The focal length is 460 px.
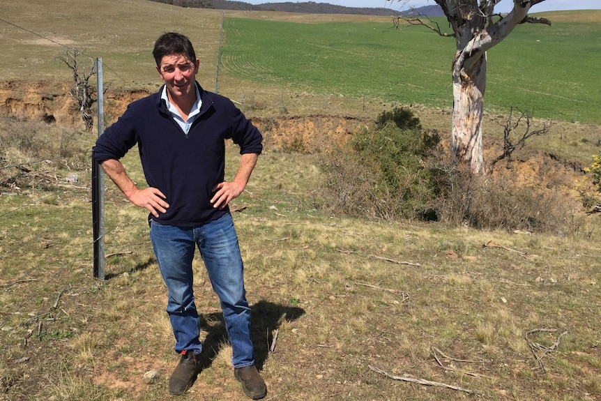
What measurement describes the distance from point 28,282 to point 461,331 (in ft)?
14.5

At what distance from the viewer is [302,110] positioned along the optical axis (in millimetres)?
23484

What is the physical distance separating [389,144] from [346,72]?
91.3 ft

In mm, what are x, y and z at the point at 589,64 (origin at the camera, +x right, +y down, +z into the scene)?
(27472, -12924, 43344)

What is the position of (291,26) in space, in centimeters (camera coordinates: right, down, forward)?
(-131, -2616, 6844)

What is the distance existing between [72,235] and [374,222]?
213 inches

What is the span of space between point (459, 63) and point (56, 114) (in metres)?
23.4

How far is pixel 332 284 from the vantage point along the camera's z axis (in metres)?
5.25

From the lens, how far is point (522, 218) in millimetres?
9672

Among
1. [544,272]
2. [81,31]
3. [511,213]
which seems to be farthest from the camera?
[81,31]

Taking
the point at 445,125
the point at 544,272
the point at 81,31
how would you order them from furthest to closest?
the point at 81,31, the point at 445,125, the point at 544,272

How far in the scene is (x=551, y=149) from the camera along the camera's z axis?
17.4 meters

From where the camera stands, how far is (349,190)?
33.0ft

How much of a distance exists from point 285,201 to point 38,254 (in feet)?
19.4

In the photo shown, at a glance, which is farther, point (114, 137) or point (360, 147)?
point (360, 147)

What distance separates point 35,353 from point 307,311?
238cm

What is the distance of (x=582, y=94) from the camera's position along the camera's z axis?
30938 mm

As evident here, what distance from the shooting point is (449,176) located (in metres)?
9.75

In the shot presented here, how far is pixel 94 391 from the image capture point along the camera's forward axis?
3.19 meters

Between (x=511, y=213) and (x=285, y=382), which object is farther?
(x=511, y=213)

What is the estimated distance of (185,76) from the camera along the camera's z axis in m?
2.79

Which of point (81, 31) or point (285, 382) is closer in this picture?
point (285, 382)

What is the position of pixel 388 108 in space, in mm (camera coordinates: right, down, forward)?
(4654, -4857, 24062)
